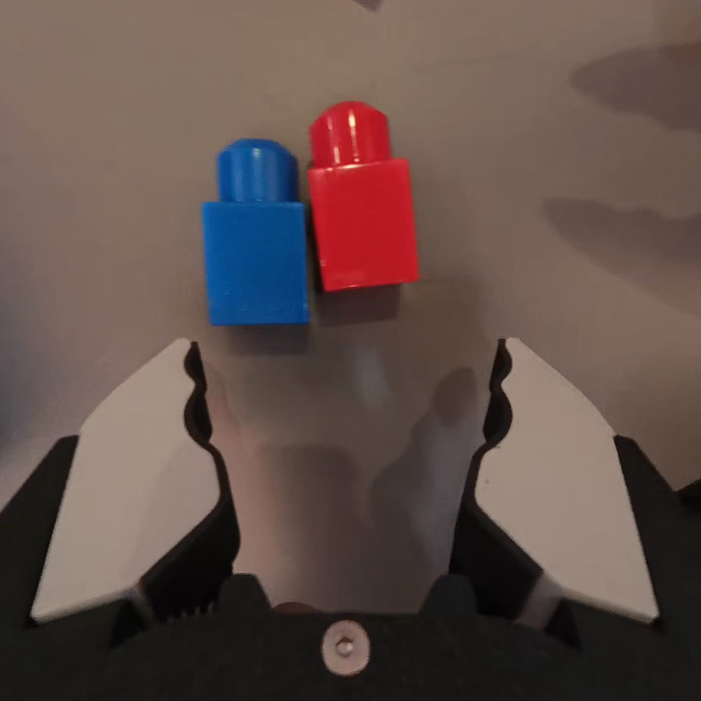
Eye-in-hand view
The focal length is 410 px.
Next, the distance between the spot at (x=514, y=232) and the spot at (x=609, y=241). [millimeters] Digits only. 41
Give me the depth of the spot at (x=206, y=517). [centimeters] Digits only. 6.8
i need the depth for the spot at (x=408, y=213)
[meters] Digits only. 0.131
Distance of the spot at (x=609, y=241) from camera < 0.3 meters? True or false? true
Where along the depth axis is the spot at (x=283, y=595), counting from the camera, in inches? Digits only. 7.0
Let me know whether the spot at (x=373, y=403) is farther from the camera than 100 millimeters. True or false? true
